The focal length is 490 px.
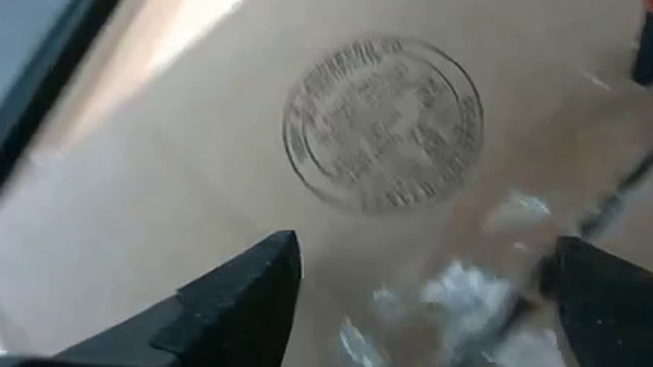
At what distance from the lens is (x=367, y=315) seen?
112 millimetres

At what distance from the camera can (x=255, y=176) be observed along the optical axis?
12.9 cm

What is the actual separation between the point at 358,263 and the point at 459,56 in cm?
6.1

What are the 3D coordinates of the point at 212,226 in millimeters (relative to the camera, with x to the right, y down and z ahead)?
(-28, 11, 127)

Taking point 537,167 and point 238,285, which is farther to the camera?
point 537,167

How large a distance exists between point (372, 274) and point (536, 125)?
0.055 meters

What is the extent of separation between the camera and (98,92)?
1.021 ft

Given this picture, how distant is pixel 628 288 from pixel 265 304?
60mm

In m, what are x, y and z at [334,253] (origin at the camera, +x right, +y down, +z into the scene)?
(0.002, 0.017, 0.119)

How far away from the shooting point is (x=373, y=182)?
122 mm

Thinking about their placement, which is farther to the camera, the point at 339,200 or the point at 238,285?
the point at 339,200

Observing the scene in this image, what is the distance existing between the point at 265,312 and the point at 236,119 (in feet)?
0.209

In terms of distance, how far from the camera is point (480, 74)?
0.124 metres

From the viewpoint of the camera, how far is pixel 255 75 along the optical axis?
0.451 feet

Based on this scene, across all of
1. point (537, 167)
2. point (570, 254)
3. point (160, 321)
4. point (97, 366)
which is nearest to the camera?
point (97, 366)

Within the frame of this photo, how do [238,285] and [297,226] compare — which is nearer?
[238,285]

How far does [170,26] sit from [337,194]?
0.246 meters

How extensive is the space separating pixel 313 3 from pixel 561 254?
9.6cm

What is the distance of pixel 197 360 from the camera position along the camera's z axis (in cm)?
6.3

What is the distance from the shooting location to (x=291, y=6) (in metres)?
0.142

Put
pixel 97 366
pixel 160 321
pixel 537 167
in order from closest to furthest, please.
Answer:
pixel 97 366
pixel 160 321
pixel 537 167

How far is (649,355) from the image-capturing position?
0.068m

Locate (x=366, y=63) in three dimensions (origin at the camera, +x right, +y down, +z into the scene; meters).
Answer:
(0.011, -0.033, 0.131)
